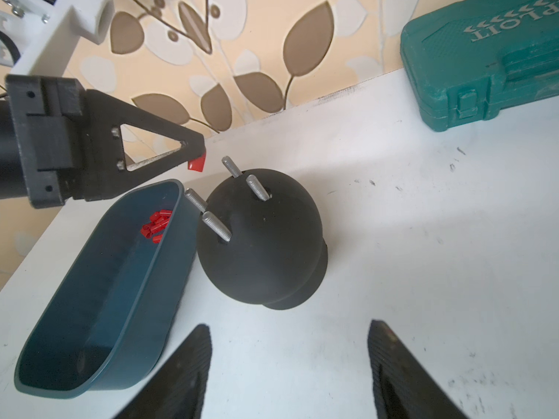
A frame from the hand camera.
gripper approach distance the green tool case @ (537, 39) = 23 centimeters
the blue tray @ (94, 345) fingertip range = 38 centimeters
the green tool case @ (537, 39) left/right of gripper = right
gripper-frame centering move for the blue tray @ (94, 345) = 26 centimeters to the left, 23 centimeters down
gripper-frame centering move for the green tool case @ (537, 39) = 25 centimeters to the right, 11 centimeters up
